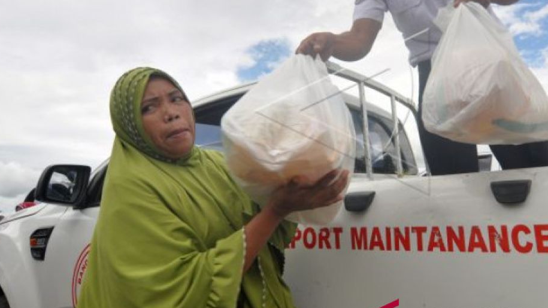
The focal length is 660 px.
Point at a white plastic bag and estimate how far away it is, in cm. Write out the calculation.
Position in the image: (288, 133)
Edges: (287, 218), (306, 56)
Apparent size = √((306 − 287)² + (218 − 56)²) = 163 px
Real size ≈ 34.4 cm
Distance = focal length × real size / apparent size = 660 × 34.4 / 163 = 139.3 cm
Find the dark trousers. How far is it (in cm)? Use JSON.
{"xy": [466, 152], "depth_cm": 180.8}
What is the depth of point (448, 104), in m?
1.421
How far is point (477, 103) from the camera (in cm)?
137.7
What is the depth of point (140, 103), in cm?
159.7
